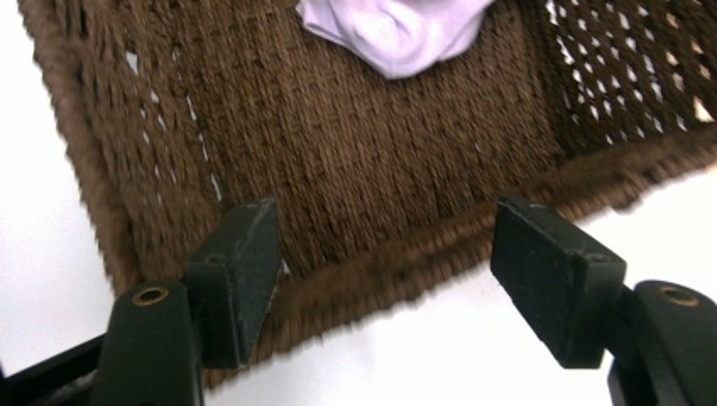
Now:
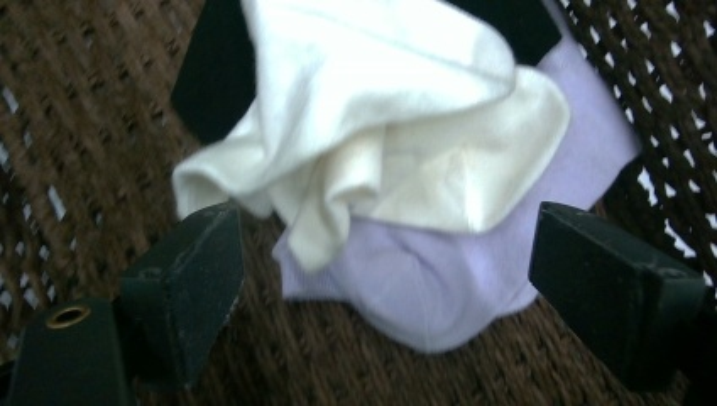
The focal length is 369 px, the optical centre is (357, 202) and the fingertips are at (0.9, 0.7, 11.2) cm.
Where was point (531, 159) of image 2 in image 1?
out of view
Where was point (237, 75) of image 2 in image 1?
out of view
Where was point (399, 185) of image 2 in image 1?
out of view
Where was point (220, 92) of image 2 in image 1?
out of view
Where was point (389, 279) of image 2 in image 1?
[373, 23]
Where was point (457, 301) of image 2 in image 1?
[415, 44]
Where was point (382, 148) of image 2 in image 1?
out of view
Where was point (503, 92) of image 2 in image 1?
out of view
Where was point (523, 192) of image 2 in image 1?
out of view
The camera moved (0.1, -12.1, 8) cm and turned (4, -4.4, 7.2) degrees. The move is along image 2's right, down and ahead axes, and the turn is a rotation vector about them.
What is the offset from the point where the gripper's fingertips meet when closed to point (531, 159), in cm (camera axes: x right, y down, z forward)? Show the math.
Match in image 1: out of view, so can't triangulate
Estimated depth ≈ 14.3 cm
Right of the camera = (x − centre x) × depth ÷ focal length = (531 − 357) × 14.3 ÷ 369 = 6.7 cm
Down from the camera = (y − centre y) × depth ÷ focal length = (159 − 202) × 14.3 ÷ 369 = -1.7 cm
From the fingertips = (right, down, depth) − fingertips = (6.7, -1.7, 14.3) − (0.9, 0.7, 11.2) = (5.8, -2.4, 3.1) cm
Would closing now pinch that exact spot? no
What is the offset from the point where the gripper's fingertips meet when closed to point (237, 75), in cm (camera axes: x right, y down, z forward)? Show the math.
Match in image 1: out of view, so can't triangulate
Estimated depth ≈ 15.8 cm
Right of the camera = (x − centre x) × depth ÷ focal length = (237 − 357) × 15.8 ÷ 369 = -5.1 cm
Down from the camera = (y − centre y) × depth ÷ focal length = (75 − 202) × 15.8 ÷ 369 = -5.4 cm
From the fingertips = (right, down, depth) − fingertips = (-5.1, -5.4, 15.8) − (0.9, 0.7, 11.2) = (-6.0, -6.1, 4.6) cm
Would closing now pinch that exact spot? no
